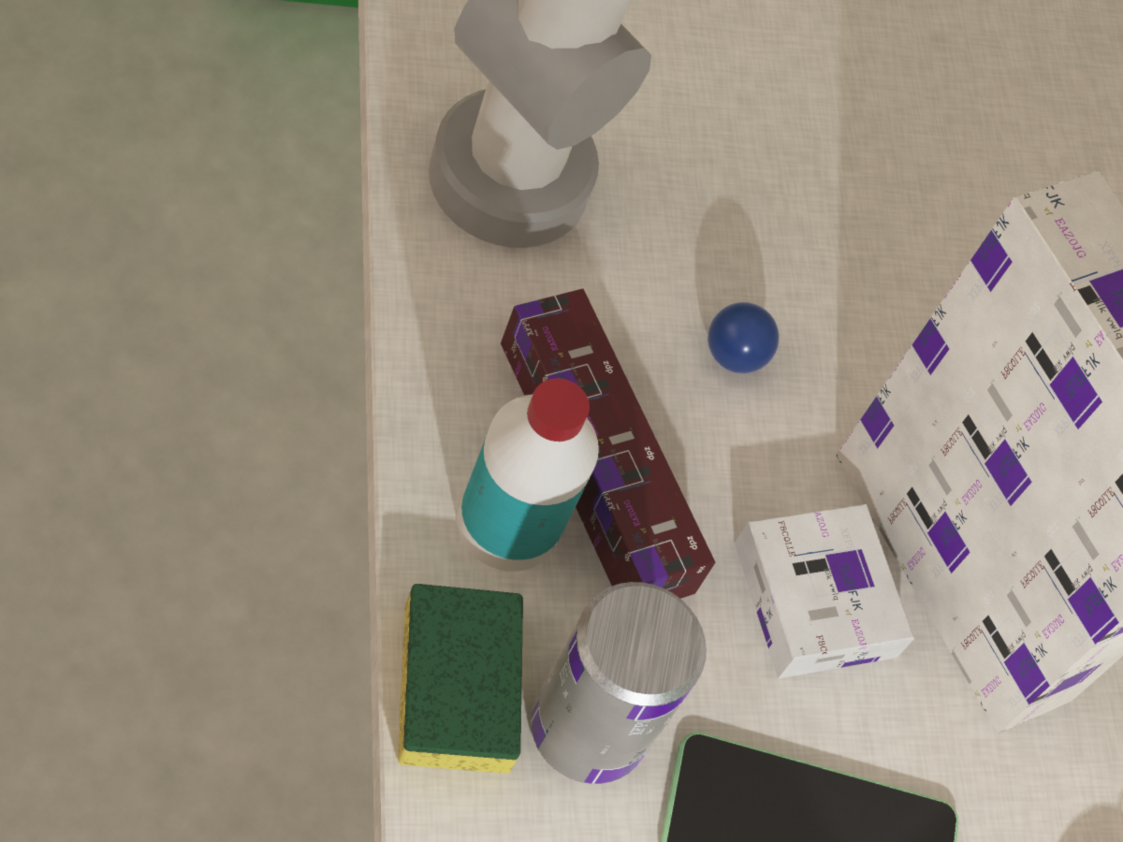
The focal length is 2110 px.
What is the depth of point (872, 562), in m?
1.198
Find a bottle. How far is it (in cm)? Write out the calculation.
Pixel: (529, 477)
Edges: (480, 450), (579, 496)
Apparent size = sqrt((579 - 480)^2 + (496 - 450)^2) = 109 px
Real size ≈ 5.8 cm
Distance from the camera = focal length * real size / apparent size = 2110 * 5.8 / 109 = 112.3 cm
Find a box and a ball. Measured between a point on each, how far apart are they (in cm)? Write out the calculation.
Box: pixel (823, 590), depth ≈ 118.2 cm
Ball: pixel (743, 338), depth ≈ 124.3 cm
Difference across the image ≈ 14.9 cm
Depth difference = 124.3 - 118.2 = 6.1 cm
Straight-line distance = sqrt(difference across the image^2 + depth difference^2) = sqrt(14.9^2 + 6.1^2) = 16.1 cm
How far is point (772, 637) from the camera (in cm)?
118.2
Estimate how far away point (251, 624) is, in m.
1.956
